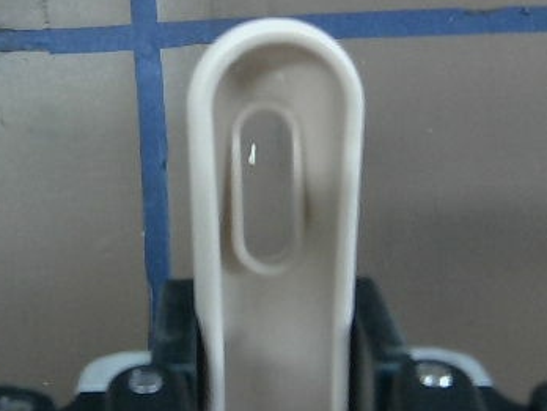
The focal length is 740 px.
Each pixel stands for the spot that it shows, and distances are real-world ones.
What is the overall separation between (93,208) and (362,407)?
172 mm

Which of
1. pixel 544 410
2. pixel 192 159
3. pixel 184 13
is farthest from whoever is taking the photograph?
pixel 184 13

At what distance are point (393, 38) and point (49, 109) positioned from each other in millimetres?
136

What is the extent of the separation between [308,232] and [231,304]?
2.4 centimetres

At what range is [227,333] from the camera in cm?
16.2

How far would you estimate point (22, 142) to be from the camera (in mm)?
279

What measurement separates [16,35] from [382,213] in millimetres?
158

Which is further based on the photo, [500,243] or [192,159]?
[500,243]

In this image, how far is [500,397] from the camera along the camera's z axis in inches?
4.68

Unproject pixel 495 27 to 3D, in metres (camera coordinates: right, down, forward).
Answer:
(0.085, -0.068, 0.282)

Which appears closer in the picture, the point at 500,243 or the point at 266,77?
the point at 266,77

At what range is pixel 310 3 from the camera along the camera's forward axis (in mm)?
277

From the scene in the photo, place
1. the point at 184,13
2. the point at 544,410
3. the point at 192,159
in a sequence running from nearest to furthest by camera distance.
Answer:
the point at 544,410 → the point at 192,159 → the point at 184,13

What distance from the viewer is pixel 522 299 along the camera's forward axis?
0.298 m

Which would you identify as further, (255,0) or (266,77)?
(255,0)

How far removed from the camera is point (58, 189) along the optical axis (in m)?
0.283

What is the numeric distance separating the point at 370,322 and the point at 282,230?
153 millimetres

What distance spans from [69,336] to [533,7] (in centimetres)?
22.0

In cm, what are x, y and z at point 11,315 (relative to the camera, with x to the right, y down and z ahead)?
(-10.4, 4.4, 28.9)

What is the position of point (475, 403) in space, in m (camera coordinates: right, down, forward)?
(0.028, 0.027, 0.108)

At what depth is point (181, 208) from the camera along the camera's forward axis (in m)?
0.286

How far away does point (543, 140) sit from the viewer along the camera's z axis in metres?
0.289

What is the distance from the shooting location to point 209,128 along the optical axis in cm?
13.2
